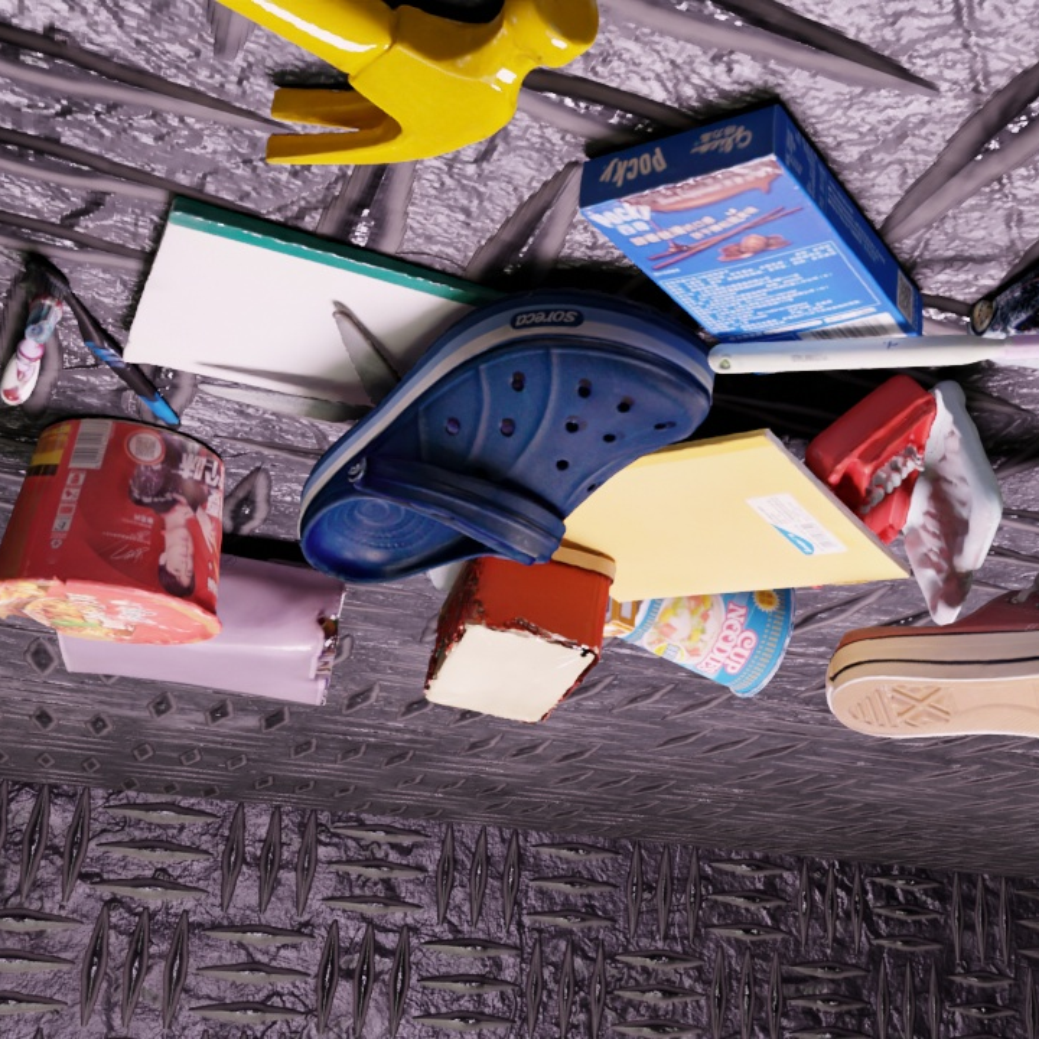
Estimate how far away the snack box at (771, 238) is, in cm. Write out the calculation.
Edge pixels: (584, 164), (920, 333)
Actual size parallel to the image plane ≈ 15.6 cm
Apparent size = sqrt((920 - 584)^2 + (333 - 164)^2) = 376 px
Focal length ≈ 1320 px
Depth = focal length * actual size / apparent size = 1320 * 15.6 / 376 = 54.8 cm
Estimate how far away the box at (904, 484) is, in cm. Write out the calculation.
Edge pixels: (814, 437), (958, 614)
Actual size parallel to the image plane ≈ 12.7 cm
Apparent size = sqrt((958 - 814)^2 + (614 - 437)^2) = 228 px
Depth = focal length * actual size / apparent size = 1320 * 12.7 / 228 = 73.5 cm
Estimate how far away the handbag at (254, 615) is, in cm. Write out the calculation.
Edge pixels: (57, 635), (331, 671)
Actual size parallel to the image plane ≈ 20.8 cm
Apparent size = sqrt((331 - 57)^2 + (671 - 635)^2) = 276 px
Depth = focal length * actual size / apparent size = 1320 * 20.8 / 276 = 99.5 cm
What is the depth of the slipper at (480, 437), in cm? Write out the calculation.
Edge pixels: (341, 579), (648, 309)
Actual size parallel to the image plane ≈ 19.8 cm
Apparent size = sqrt((648 - 341)^2 + (579 - 309)^2) = 409 px
Depth = focal length * actual size / apparent size = 1320 * 19.8 / 409 = 63.9 cm
